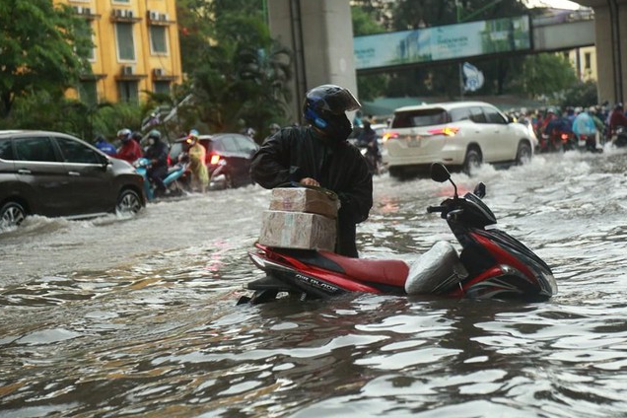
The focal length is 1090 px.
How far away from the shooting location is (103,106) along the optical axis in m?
29.8

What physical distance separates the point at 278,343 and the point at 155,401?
1224 millimetres

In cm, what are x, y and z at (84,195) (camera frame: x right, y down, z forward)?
(-365, -21, 1732)

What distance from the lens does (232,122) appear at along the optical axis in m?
30.6

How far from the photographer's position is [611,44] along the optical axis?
44634 mm

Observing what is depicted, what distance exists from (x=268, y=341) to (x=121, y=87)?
52.3m

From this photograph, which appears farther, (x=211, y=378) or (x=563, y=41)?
(x=563, y=41)

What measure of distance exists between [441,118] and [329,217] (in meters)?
16.7

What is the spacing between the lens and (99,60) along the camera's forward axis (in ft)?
182

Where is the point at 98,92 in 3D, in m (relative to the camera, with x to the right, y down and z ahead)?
(-10.46, -5.67, 52.83)

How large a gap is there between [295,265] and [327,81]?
23279 millimetres

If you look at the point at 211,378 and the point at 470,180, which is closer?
the point at 211,378

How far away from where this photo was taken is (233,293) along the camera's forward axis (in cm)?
832

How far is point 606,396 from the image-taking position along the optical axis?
14.4 ft

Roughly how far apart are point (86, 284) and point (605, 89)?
128 ft

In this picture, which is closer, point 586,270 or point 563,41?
point 586,270

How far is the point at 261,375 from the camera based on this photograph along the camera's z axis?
5.19m

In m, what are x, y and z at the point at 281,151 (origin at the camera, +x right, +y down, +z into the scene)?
(-0.21, -0.37, 7.00)

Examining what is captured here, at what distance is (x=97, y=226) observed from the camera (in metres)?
16.5

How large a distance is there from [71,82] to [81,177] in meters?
16.3

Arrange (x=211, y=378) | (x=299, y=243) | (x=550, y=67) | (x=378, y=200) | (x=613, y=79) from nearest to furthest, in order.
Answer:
(x=211, y=378)
(x=299, y=243)
(x=378, y=200)
(x=613, y=79)
(x=550, y=67)

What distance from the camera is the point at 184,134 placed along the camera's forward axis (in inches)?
1087

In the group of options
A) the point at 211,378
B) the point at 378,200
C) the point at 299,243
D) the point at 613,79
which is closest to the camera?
the point at 211,378
